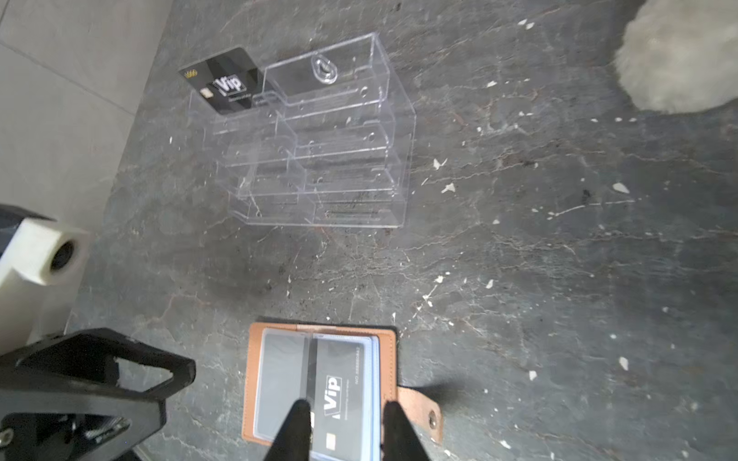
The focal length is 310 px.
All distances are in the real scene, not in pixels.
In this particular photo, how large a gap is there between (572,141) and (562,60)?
64mm

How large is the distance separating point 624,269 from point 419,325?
13.9cm

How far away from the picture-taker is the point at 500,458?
0.212 meters

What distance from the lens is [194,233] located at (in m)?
0.403

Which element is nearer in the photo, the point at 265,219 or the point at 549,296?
the point at 549,296

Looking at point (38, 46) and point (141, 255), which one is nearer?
point (141, 255)

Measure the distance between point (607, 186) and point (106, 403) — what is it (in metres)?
0.325

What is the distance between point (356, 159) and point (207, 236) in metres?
0.224

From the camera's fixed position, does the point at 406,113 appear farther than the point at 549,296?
Yes

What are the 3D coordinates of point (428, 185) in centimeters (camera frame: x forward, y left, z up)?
(27.6, -5.1, 3.7)

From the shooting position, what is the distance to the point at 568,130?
240 millimetres

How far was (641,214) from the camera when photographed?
21.2 centimetres

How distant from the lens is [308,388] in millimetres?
270

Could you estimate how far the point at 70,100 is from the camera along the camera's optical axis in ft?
1.751

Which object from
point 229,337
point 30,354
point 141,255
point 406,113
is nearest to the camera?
point 30,354

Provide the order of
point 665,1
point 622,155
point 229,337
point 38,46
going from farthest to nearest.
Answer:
point 38,46 > point 229,337 > point 622,155 > point 665,1

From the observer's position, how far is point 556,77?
0.252 metres

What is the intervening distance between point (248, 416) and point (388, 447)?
0.284 meters

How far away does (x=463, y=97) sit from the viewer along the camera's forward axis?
11.07 inches

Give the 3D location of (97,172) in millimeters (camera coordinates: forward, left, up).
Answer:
(583, 545, 109)

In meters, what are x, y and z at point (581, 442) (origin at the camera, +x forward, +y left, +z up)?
(0.198, -0.131, -0.124)

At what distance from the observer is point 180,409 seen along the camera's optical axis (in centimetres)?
34.4

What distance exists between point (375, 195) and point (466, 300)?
0.120 meters
